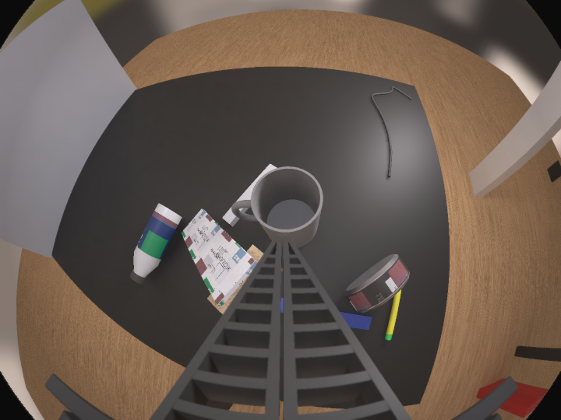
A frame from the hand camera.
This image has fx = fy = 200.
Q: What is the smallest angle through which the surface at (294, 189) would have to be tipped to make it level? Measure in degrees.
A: about 90°
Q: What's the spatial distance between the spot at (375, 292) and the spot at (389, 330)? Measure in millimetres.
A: about 109 millimetres
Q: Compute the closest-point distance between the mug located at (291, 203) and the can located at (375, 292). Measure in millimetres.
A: about 87 millimetres
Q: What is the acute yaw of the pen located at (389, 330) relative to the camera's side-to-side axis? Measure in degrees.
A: about 76°
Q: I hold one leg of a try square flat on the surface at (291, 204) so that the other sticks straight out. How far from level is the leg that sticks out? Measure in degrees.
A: about 90°
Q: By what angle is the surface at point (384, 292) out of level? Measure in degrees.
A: about 17°
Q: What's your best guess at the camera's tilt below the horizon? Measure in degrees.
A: about 67°
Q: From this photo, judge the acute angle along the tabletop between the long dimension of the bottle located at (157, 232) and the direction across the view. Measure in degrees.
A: about 66°
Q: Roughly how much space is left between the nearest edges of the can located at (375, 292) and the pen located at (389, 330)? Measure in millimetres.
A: about 19 millimetres
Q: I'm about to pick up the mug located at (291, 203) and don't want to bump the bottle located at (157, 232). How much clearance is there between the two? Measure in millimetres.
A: about 113 millimetres
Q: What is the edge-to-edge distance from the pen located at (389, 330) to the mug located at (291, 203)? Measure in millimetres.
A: about 152 millimetres
